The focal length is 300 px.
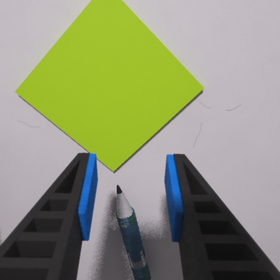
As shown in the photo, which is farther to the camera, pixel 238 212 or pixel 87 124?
pixel 238 212

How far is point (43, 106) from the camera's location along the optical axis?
0.16 m

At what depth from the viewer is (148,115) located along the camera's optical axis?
0.540 ft

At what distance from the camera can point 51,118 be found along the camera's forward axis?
6.37 inches

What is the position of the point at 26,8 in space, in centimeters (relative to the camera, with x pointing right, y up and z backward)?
(-5.5, 6.4, -14.2)

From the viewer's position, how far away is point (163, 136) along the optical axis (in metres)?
0.17

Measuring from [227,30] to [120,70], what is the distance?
0.06 meters

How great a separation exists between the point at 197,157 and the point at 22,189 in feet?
0.36

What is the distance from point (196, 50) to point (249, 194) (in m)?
0.10

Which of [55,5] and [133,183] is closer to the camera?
[55,5]

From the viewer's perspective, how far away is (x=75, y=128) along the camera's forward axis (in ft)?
0.54

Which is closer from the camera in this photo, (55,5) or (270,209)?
(55,5)

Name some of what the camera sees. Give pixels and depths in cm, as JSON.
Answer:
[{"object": "tile", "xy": [109, 82], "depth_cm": 15.6}, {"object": "marker", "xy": [131, 237], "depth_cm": 19.1}]

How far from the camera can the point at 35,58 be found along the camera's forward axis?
5.99 inches

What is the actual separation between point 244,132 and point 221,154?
0.02 metres

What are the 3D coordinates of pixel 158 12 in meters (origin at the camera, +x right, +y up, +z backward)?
(0.009, 0.062, -0.147)

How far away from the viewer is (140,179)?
0.613ft

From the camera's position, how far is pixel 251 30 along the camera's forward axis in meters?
0.15
